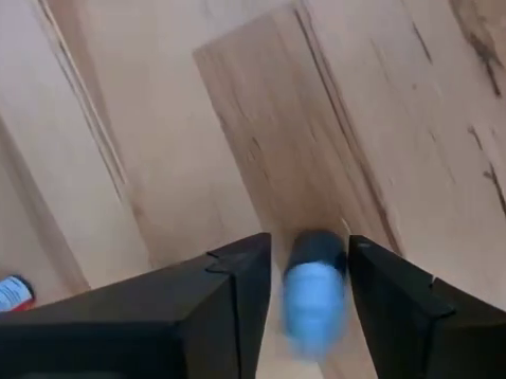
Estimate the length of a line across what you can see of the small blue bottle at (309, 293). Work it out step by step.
True size: about 1.7 cm
Endpoints: (283, 293), (344, 295)
Size in the image = sqrt((344 - 283)^2 + (295 - 293)^2) = 61 px
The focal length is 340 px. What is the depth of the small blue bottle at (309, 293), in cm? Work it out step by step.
Depth = focal length * true size / size in the image = 340 * 1.7 / 61 = 9.5 cm
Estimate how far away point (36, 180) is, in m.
0.14
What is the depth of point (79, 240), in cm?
14.3
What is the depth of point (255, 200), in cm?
11.7
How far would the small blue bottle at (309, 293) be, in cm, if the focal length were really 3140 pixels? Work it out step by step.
Depth = focal length * true size / size in the image = 3140 * 1.7 / 61 = 87.5 cm
